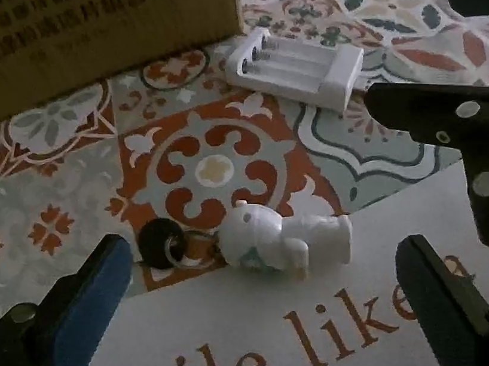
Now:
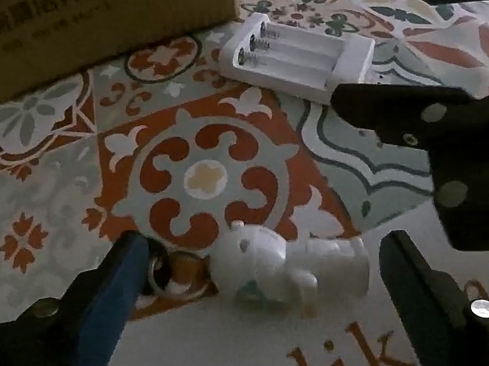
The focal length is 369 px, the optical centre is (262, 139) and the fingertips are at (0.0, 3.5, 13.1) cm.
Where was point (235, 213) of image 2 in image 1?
[240, 197]
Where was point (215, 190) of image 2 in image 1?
[223, 180]
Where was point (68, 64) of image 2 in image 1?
[88, 75]
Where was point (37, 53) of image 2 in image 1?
[60, 65]
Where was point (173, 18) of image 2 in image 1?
[183, 33]
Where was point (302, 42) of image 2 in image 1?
[298, 52]
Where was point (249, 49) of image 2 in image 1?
[252, 60]
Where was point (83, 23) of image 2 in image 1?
[102, 38]
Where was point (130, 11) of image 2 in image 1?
[144, 27]
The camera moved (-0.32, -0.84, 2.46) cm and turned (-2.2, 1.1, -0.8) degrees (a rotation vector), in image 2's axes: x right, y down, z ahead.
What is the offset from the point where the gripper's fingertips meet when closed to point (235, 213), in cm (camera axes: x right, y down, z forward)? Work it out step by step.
Same point in image 1: (240, 197)
Lens distortion: small
With the camera's turn undone = (240, 197) rotated by (2.2, -1.1, 0.8) degrees = (232, 182)
Parallax in y = 182 - 213 = -31 px
Pixels from centre = 182 - 139 = 43 px
Depth = (focal length · move down - pixels from centre · move ahead) / parallax = (369 · (-0.84) - 43 · 2.46) / (-31) = (-309.96 - 105.78) / (-31) = -415.74 / (-31) = 13.4 cm
Right of the camera = (x - centre x) · depth / focal length = (235 - 262) · 13.4 / 369 = -1.0 cm
Down from the camera = (y - centre y) · depth / focal length = (213 - 139) · 13.4 / 369 = 2.7 cm
Offset = (right, down, depth) - fingertips = (-1.0, 2.7, 13.4) - (0.0, 3.5, 13.1) = (-1.0, -0.8, 0.3) cm
Between the fingers? maybe
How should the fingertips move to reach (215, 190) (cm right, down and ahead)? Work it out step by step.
Same point in image 1: (223, 180)
Lens distortion: small
With the camera's turn undone = (223, 180) rotated by (2.2, -1.1, 0.8) degrees = (215, 165)
Parallax in y = 165 - 190 = -25 px
Pixels from centre = 165 - 139 = 26 px
Depth = (focal length · move down - pixels from centre · move ahead) / parallax = (369 · (-0.84) - 26 · 2.46) / (-25) = (-309.96 - 63.96) / (-25) = -373.92 / (-25) = 15.0 cm
Right of the camera = (x - centre x) · depth / focal length = (215 - 262) · 15.0 / 369 = -1.9 cm
Down from the camera = (y - centre y) · depth / focal length = (190 - 139) · 15.0 / 369 = 2.1 cm
Offset = (right, down, depth) - fingertips = (-1.9, 2.1, 15.0) - (0.0, 3.5, 13.1) = (-1.9, -1.4, 1.9) cm
Between the fingers? no
